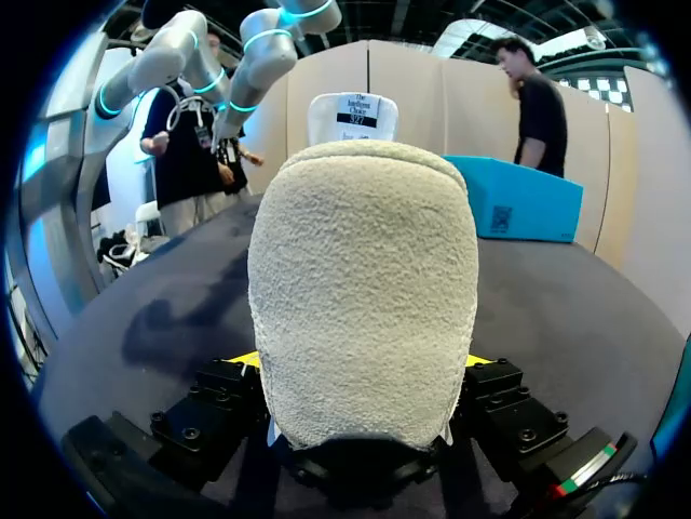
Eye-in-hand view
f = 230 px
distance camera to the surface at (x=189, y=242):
35.7 centimetres.
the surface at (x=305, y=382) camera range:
5.5 centimetres.
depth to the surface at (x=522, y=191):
31.8 centimetres.
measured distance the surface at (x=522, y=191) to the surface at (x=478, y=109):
165.1 centimetres.
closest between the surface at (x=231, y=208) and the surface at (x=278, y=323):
The surface at (x=278, y=323).
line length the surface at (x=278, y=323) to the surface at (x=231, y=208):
72.8 centimetres.
